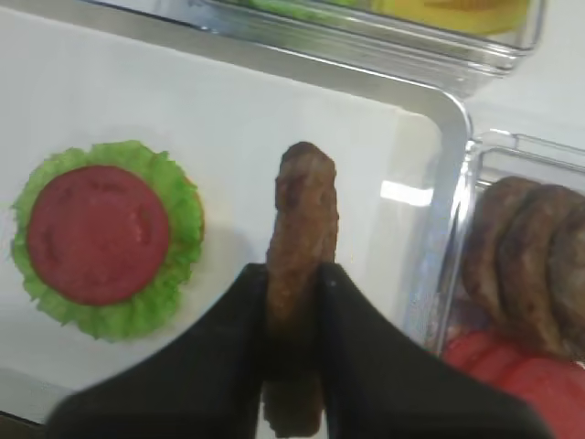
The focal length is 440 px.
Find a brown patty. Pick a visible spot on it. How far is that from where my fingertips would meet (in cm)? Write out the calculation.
Where the fingertips would meet: pixel (293, 297), depth ≈ 12.2 cm
Brown patty: pixel (523, 255), depth ≈ 21.9 cm
Ahead = object depth − fingertip depth = 21.9 − 12.2 = 9.7 cm
Right of the fingertips ≈ 11.1 cm
Down from the fingertips ≈ -0.1 cm
Distance = √(ahead² + right² + down²) = √(9.7² + 11.1² + (-0.1)²) = 14.7 cm
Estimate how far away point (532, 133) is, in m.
0.294
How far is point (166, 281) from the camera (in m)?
0.259
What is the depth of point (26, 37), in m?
0.309
